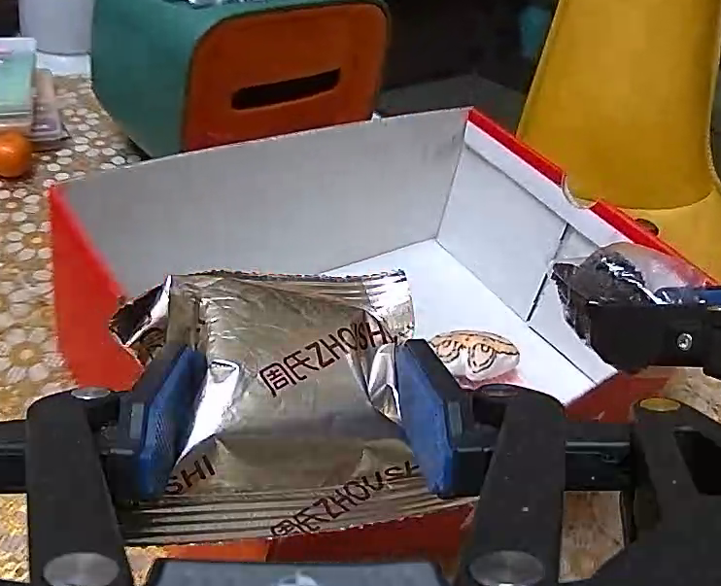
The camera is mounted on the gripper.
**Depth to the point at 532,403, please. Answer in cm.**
10.4 cm

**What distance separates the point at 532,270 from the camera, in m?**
0.461 m

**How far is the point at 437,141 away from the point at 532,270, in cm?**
10.4 cm

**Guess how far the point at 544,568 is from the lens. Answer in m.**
0.066 m

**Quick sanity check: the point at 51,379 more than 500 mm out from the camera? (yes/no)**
no

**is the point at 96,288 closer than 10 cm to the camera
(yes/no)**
no

